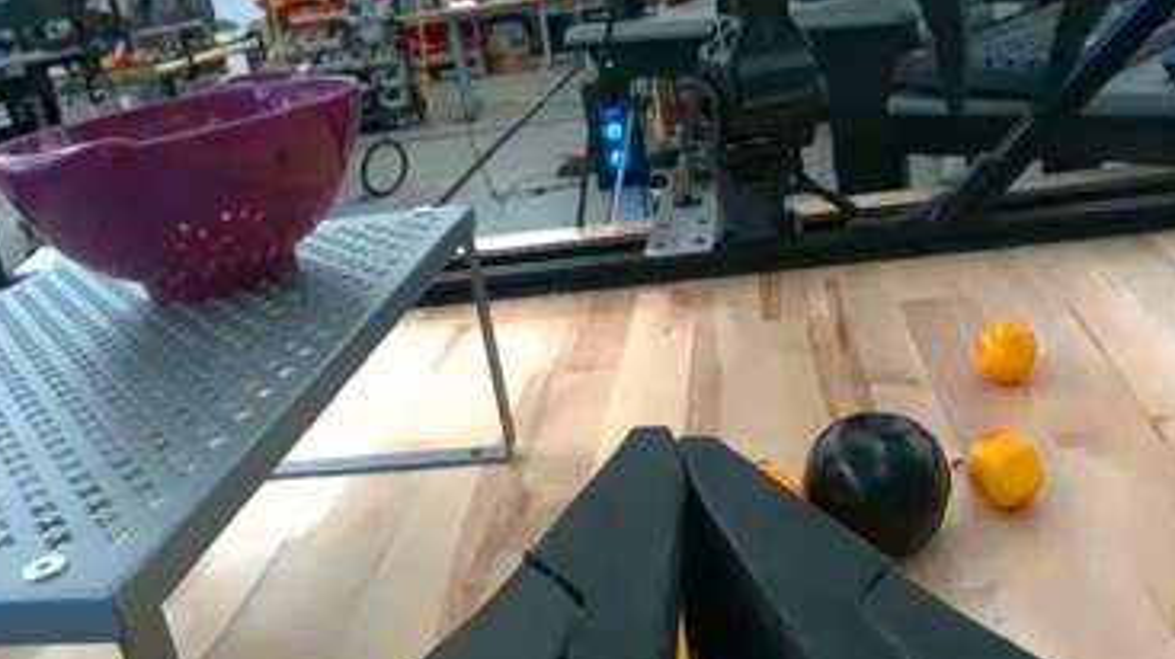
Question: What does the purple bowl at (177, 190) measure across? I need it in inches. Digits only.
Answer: 4.8

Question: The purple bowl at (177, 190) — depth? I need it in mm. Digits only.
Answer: 387

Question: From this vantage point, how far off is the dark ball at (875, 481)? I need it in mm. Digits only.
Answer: 402

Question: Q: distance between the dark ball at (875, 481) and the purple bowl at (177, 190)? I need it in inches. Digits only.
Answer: 11.3

